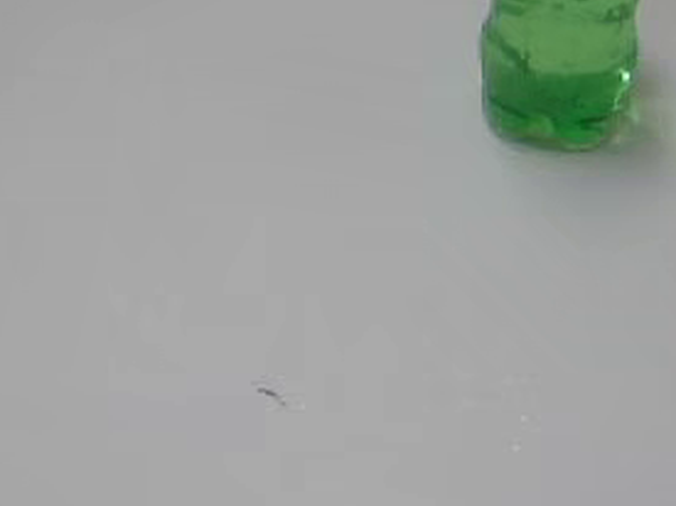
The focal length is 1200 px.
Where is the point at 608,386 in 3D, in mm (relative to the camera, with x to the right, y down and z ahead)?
(90, 44, 393)

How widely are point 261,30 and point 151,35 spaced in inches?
1.84

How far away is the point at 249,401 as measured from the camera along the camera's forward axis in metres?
0.399

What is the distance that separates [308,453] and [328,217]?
0.102 meters

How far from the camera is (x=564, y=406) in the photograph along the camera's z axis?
15.33 inches

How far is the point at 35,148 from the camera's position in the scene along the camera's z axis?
483 mm

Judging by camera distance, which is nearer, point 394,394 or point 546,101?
point 394,394

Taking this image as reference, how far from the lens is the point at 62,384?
0.408m

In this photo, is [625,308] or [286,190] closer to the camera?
[625,308]

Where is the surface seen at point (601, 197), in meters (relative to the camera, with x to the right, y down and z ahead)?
(0.099, -0.021, 0.449)

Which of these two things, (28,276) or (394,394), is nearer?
(394,394)

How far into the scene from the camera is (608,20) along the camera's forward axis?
0.423 m

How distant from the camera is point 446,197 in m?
0.454

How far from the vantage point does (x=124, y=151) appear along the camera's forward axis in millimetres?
479

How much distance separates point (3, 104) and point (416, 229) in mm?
180

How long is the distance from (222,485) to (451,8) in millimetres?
247

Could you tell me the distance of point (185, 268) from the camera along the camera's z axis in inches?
17.24

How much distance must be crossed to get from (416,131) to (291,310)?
0.100 meters

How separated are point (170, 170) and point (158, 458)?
128 mm

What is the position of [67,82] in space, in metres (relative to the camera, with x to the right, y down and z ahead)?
(-0.110, -0.070, 0.508)

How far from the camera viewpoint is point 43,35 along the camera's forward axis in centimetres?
52.8
